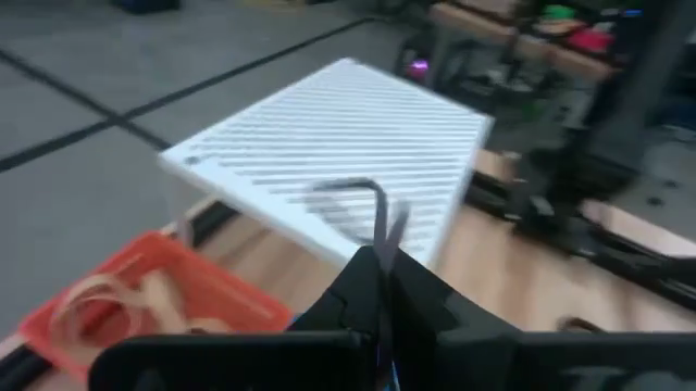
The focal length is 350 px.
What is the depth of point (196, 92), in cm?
225.9
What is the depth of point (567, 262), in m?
0.494
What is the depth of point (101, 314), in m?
0.291
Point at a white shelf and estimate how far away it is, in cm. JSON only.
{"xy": [338, 152], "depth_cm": 32.7}
